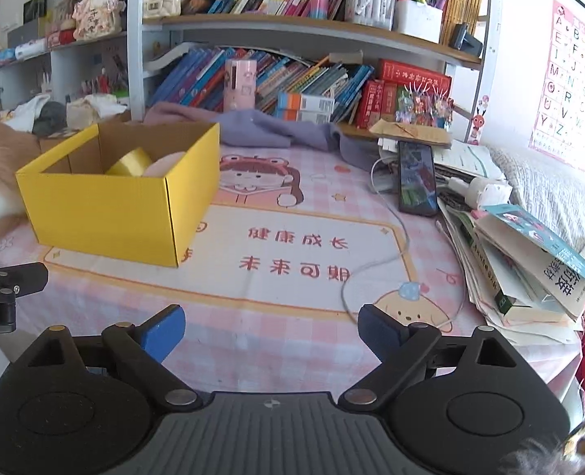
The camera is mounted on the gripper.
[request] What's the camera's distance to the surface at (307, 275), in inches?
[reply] Roughly 14.3 inches.
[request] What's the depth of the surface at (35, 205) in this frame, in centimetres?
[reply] Roughly 29.3 centimetres.
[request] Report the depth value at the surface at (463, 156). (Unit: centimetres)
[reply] Roughly 57.4 centimetres.
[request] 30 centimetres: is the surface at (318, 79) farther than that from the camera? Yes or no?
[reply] Yes.
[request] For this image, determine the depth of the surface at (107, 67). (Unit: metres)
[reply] Roughly 0.903 metres.
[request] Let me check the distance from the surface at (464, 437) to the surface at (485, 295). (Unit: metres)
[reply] Roughly 0.378 metres.
